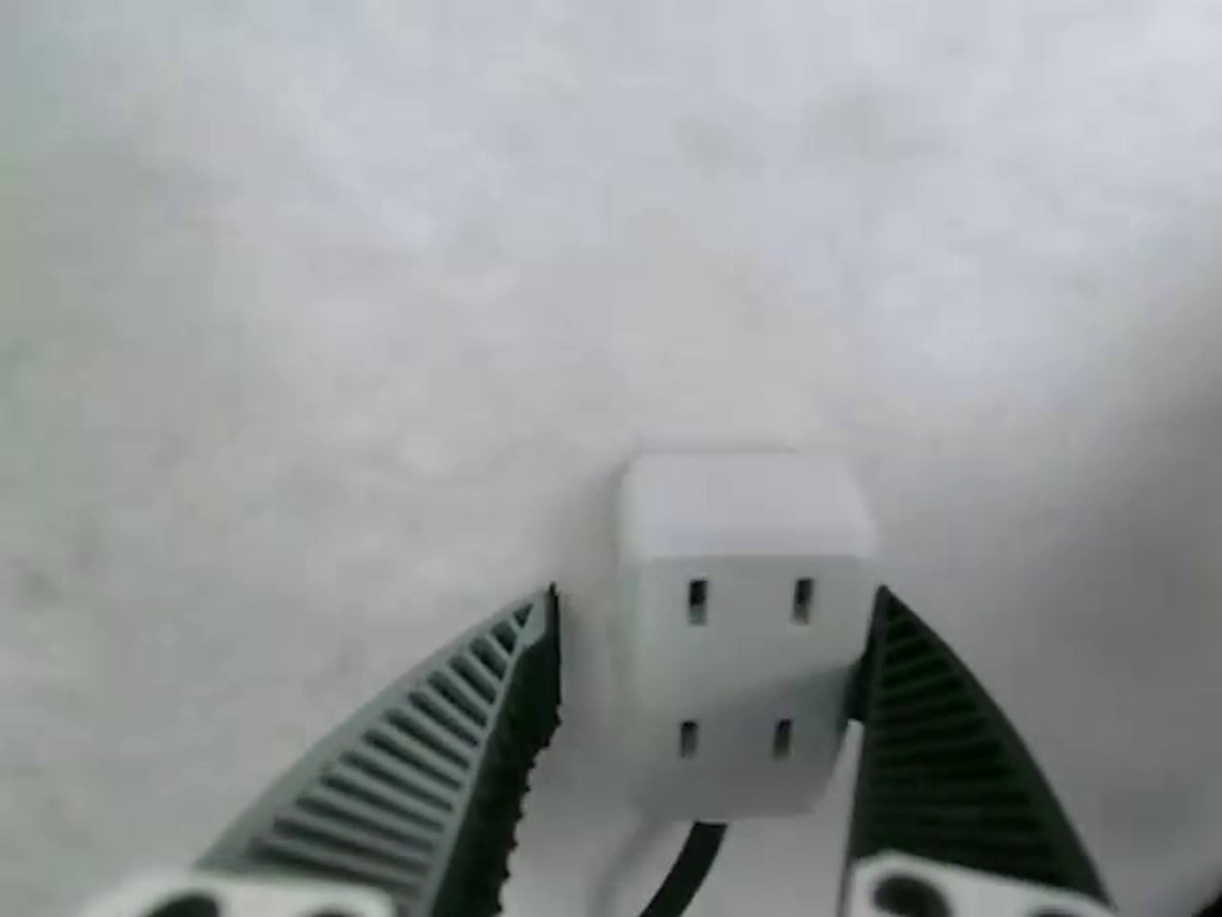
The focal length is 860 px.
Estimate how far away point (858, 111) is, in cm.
9.1
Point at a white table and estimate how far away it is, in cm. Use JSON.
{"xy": [384, 287], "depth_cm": 9.8}
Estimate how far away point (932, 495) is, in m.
0.114
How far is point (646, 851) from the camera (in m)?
0.146
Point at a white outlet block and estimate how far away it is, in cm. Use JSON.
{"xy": [743, 518], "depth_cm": 9.5}
